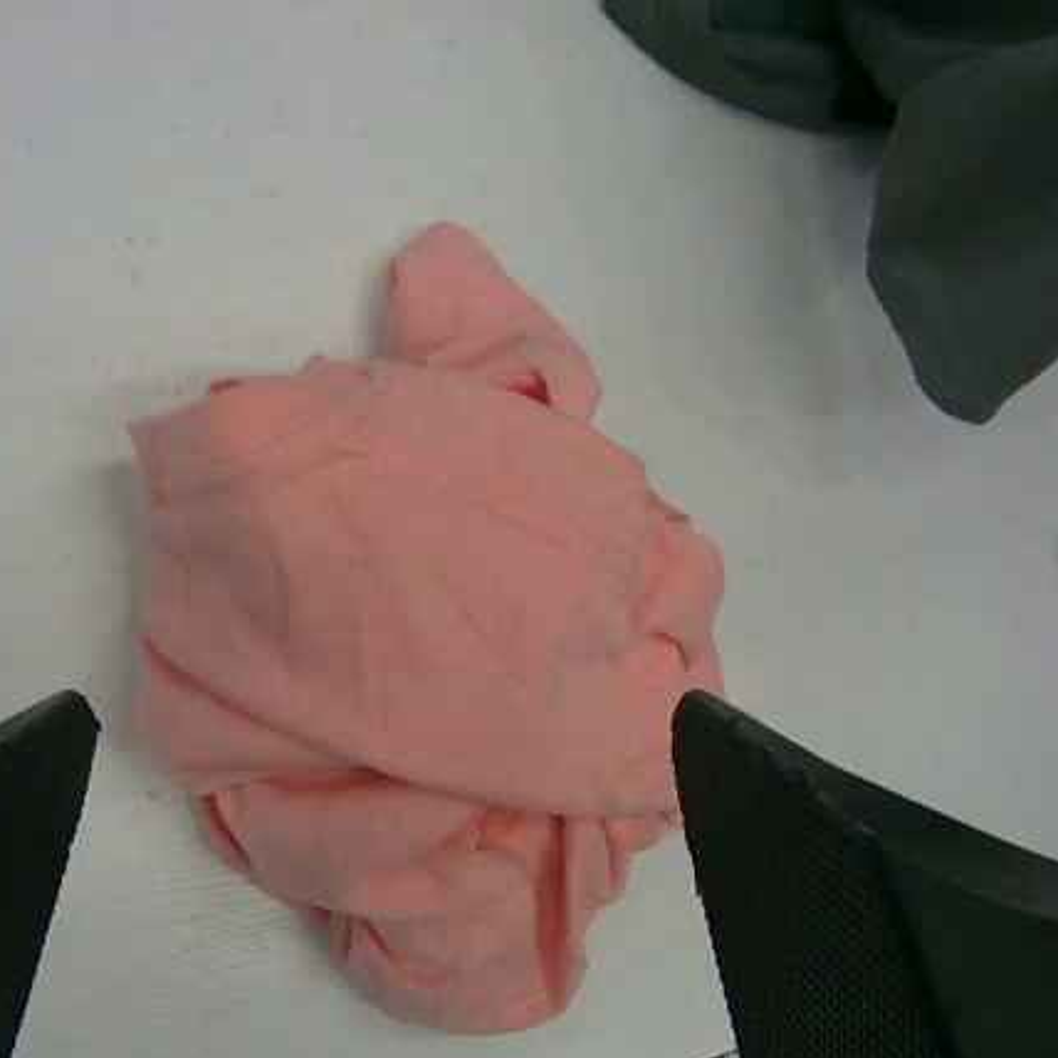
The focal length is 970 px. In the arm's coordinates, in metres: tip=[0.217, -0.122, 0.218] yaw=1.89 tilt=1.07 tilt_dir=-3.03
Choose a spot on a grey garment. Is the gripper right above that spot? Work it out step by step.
Grey garment: at (1036, 196)
Spot straight below the gripper: (210, 772)
Gap right in the picture: about 0.279 m
Gap up in the picture: about 0.211 m
Picture right, in the arm's axes = (cos(yaw), sin(yaw)) = (cos(1.89), sin(1.89)) = (-0.314, 0.949)
Picture up, in the arm's axes = (-sin(yaw), cos(yaw)) = (-0.949, -0.314)
Move = gap right * picture right + gap up * picture up = 0.279 * (-0.314, 0.949) + 0.211 * (-0.949, -0.314) = (-0.288, 0.199) m
Target = tip + move = (0.217, -0.122) + (-0.288, 0.199) = (-0.071, 0.077) m
Distance to move = sqrt((-0.288)^2 + 0.199^2) = 0.350 m
Lined up (within 0.02 m)? 0.350 >= 0.02, so no
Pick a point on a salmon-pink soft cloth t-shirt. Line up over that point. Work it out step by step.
Salmon-pink soft cloth t-shirt: at (426, 641)
Spot straight below the gripper: (210, 772)
Gap right in the picture: about 0.051 m
Gap up in the picture: about 0.037 m
Picture right, in the arm's axes = (cos(yaw), sin(yaw)) = (cos(1.89), sin(1.89)) = (-0.314, 0.949)
Picture up, in the arm's axes = (-sin(yaw), cos(yaw)) = (-0.949, -0.314)
Move = gap right * picture right + gap up * picture up = 0.051 * (-0.314, 0.949) + 0.037 * (-0.949, -0.314) = (-0.051, 0.037) m
Target = tip + move = (0.217, -0.122) + (-0.051, 0.037) = (0.166, -0.085) m
Distance to move = sqrt((-0.051)^2 + 0.037^2) = 0.063 m
Already lined up (within 0.02 m)? 0.063 >= 0.02, so no
